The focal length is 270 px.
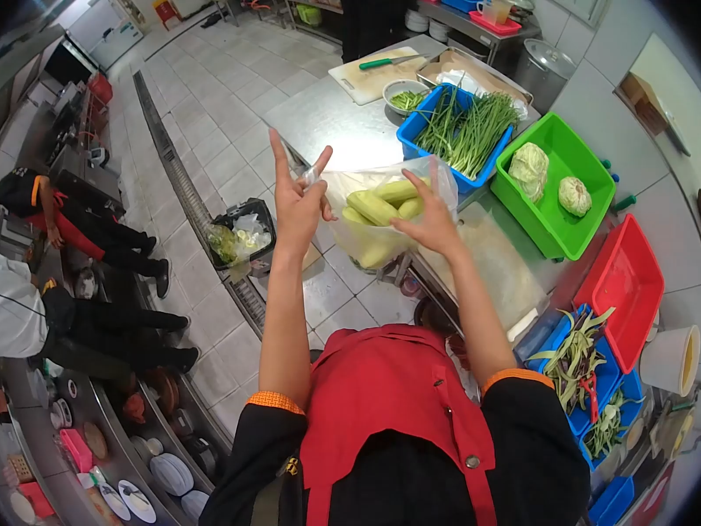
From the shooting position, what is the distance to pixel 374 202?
0.53 m

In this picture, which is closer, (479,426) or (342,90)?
(479,426)

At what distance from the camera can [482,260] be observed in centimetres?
61.6

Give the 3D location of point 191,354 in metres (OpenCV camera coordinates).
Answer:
(-1.036, 0.589, 1.464)

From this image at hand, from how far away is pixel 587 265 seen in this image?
1.952ft

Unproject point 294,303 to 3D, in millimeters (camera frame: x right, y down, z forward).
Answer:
(-75, 55, 354)

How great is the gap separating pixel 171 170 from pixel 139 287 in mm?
1079

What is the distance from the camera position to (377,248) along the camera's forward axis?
1.724 feet

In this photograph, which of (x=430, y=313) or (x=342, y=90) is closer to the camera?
(x=342, y=90)

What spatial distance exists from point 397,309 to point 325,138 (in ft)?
3.28

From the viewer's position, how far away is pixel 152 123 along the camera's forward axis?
2.02 m

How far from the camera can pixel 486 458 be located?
17.5 cm

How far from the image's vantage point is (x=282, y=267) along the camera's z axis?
1.108ft

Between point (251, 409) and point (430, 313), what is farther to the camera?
point (430, 313)

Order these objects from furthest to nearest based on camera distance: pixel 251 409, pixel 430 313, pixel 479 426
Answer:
1. pixel 430 313
2. pixel 251 409
3. pixel 479 426

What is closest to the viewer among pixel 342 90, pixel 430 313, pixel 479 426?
pixel 479 426

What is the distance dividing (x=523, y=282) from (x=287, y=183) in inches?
24.46

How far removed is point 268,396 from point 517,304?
60.8cm

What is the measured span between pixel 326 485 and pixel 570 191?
87.2 cm

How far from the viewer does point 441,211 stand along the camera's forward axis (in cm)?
43.6

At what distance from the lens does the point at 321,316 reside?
4.970 ft

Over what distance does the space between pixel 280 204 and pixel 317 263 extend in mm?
1247

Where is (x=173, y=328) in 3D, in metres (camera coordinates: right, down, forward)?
(-1.217, 0.440, 1.530)
